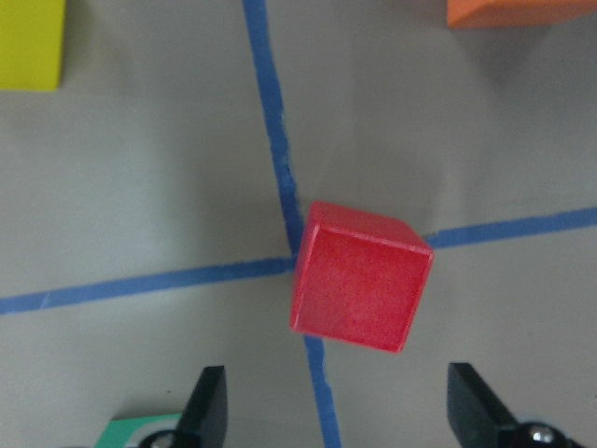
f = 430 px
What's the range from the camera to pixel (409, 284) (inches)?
6.8 in
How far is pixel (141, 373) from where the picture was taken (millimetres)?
242 mm
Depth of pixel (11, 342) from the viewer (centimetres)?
23.8 cm
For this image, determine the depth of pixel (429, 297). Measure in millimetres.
227 mm
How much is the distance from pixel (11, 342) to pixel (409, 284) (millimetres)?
217 mm
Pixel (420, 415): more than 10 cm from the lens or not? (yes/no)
yes
